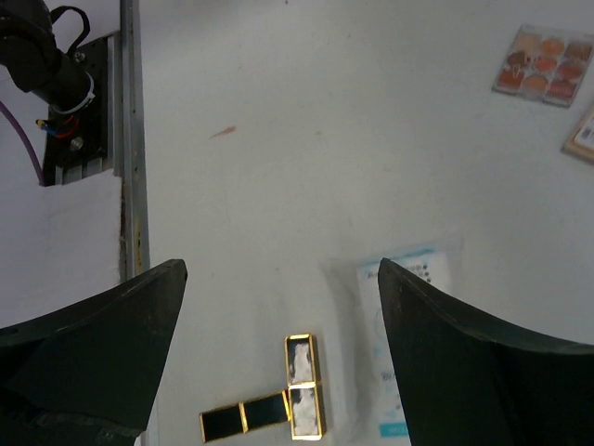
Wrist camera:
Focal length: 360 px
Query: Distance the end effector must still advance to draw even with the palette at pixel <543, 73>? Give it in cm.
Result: 23.4cm.
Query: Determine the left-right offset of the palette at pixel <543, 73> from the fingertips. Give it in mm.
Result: 227mm to the right.
